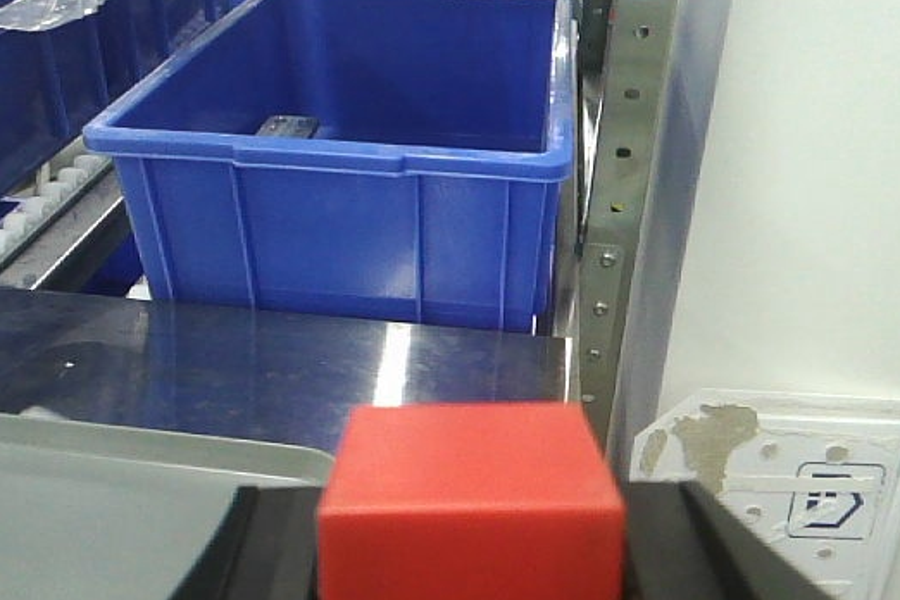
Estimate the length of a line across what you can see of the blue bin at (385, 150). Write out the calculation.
True size ≈ 34.2 cm
Edge pixels: (89, 126), (571, 166)
Apparent size = sqrt((571 - 89)^2 + (166 - 126)^2) = 484 px
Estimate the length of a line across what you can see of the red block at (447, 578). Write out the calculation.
True size ≈ 3.2 cm
Edge pixels: (319, 578), (619, 578)
Apparent size = 619 - 319 = 300 px
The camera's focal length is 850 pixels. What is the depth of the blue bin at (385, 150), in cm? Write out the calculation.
Distance = focal length * true size / apparent size = 850 * 34.2 / 484 = 60.1 cm
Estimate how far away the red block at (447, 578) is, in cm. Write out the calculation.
Distance = focal length * true size / apparent size = 850 * 3.2 / 300 = 9.1 cm
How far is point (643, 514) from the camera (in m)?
0.109
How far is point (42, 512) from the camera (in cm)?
43.5
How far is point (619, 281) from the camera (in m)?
0.760
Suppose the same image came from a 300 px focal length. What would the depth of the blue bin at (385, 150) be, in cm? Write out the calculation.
Distance = focal length * true size / apparent size = 300 * 34.2 / 484 = 21.2 cm
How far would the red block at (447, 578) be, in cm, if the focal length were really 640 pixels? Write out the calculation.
Distance = focal length * true size / apparent size = 640 * 3.2 / 300 = 6.8 cm
